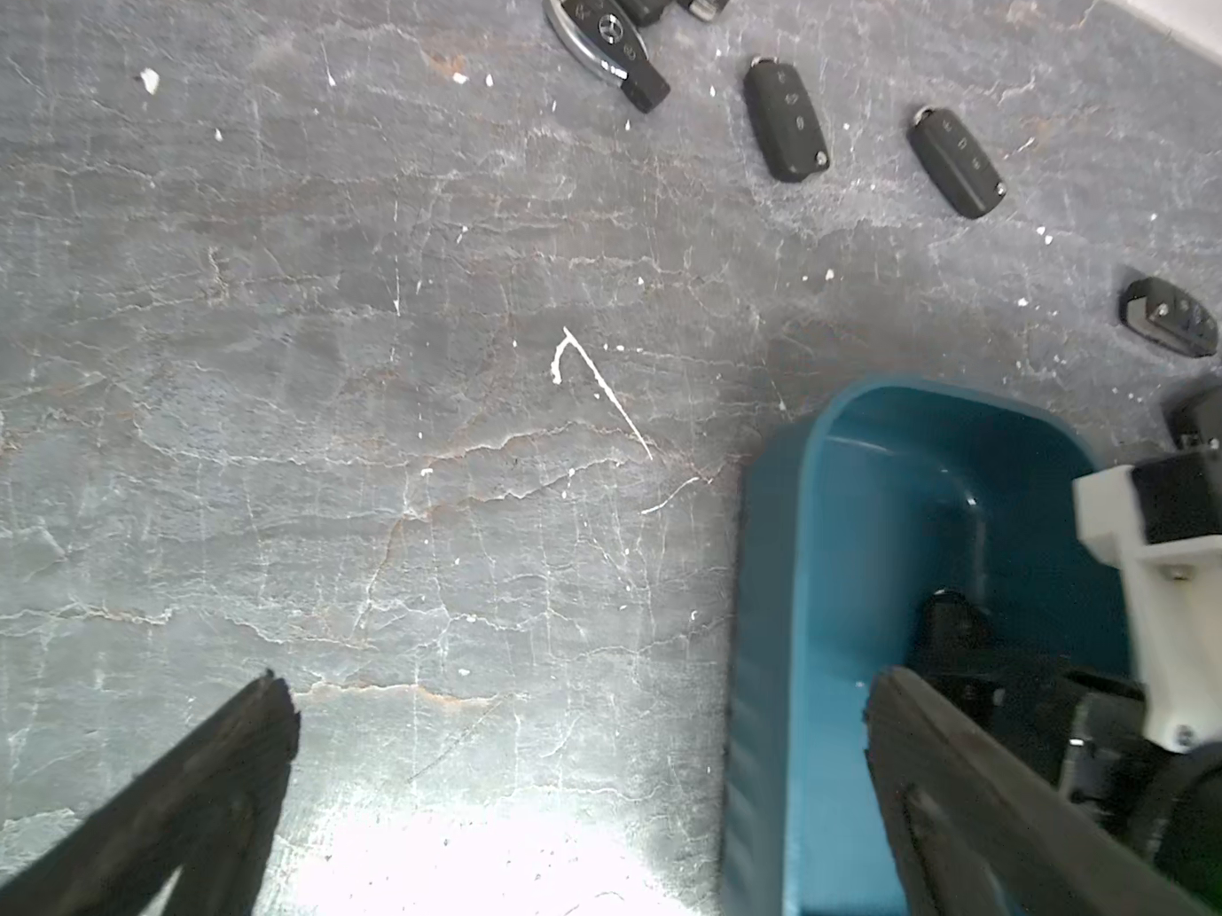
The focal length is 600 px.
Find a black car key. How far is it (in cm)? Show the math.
Location: (951, 155)
Opposite edges: (919, 111), (990, 210)
Size in pixels = √((990 − 919)² + (210 − 111)²) = 122 px
Actual size ≈ 6.8 cm
Depth = focal length × actual size / size in pixels = 600 × 6.8 / 122 = 33.4 cm
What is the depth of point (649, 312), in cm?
29.4
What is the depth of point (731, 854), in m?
0.24
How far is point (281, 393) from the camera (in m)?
0.24
